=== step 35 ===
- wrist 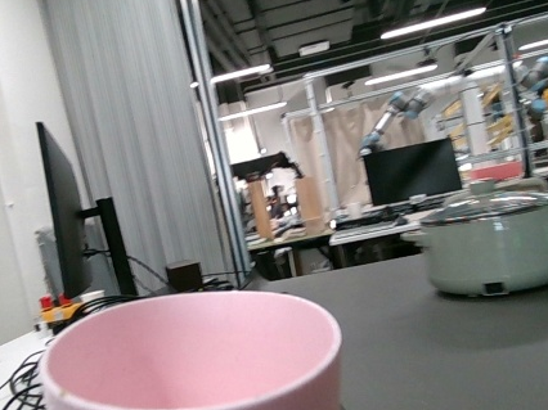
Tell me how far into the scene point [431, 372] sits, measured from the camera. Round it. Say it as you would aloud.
Twenty-three inches
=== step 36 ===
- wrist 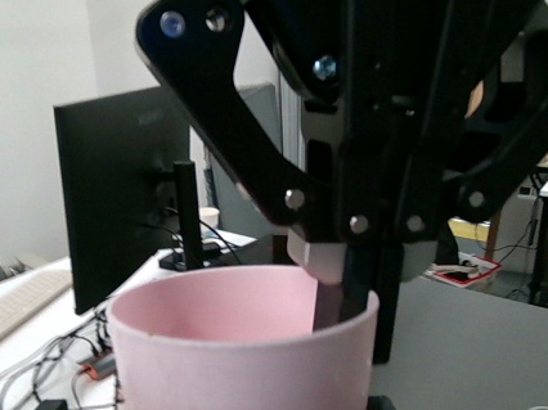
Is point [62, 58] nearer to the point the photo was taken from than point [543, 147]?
No
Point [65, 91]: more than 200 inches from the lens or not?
No
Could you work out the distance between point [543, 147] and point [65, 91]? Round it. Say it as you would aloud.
One hundred three inches
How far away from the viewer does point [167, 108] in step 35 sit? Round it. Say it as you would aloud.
One hundred eight inches
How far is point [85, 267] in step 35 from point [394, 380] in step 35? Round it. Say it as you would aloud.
Twenty-nine inches
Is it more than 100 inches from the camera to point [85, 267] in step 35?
No
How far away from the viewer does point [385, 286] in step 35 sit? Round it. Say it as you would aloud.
Forty-four inches
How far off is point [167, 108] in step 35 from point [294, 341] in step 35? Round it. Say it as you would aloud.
One hundred seven inches
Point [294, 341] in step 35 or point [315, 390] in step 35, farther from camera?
Point [294, 341] in step 35
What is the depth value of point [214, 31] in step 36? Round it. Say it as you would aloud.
Five inches
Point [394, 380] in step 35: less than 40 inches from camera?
Yes
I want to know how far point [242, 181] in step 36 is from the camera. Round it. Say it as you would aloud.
Five inches
